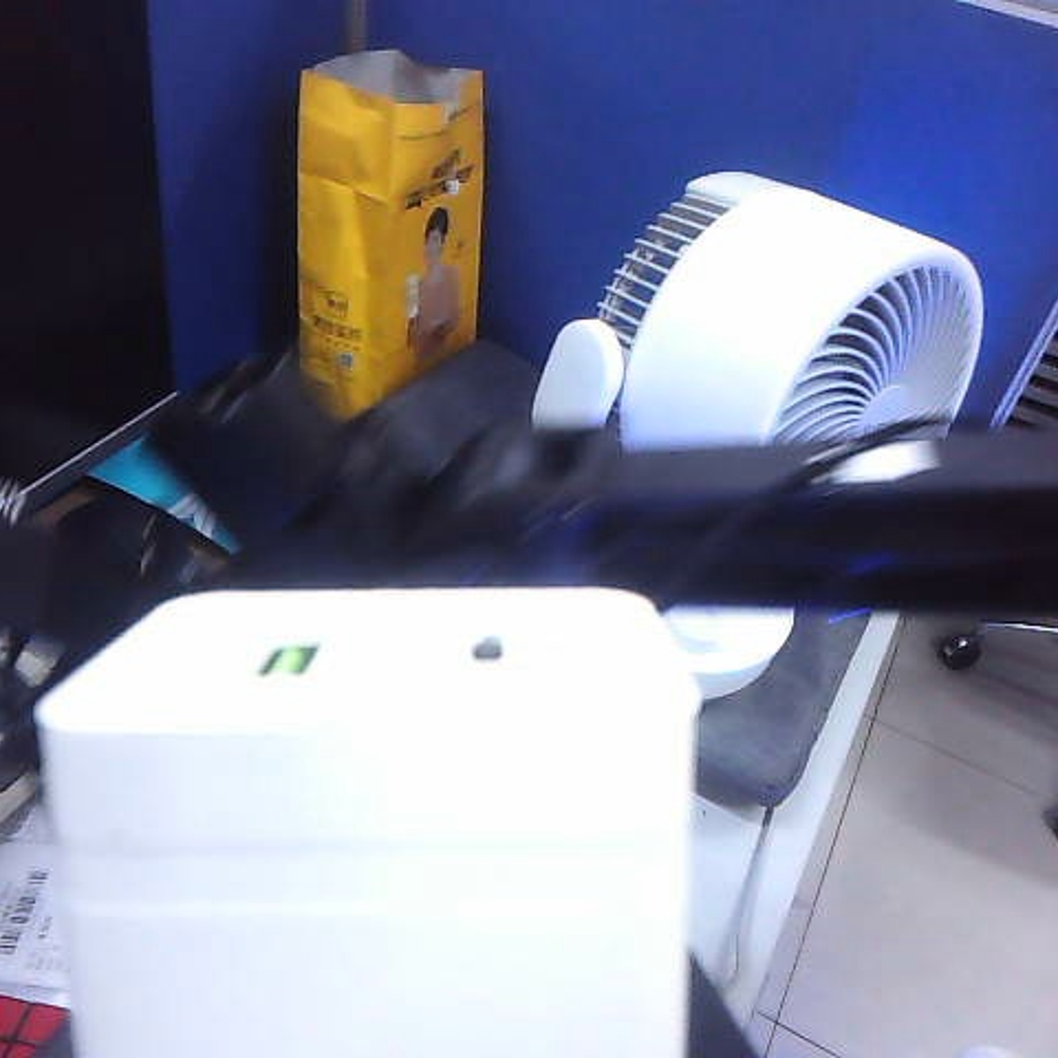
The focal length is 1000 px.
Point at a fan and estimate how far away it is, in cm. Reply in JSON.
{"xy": [770, 314], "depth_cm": 49.5}
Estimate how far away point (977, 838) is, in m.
1.678
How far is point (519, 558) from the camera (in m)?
0.328
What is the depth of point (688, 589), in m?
0.323
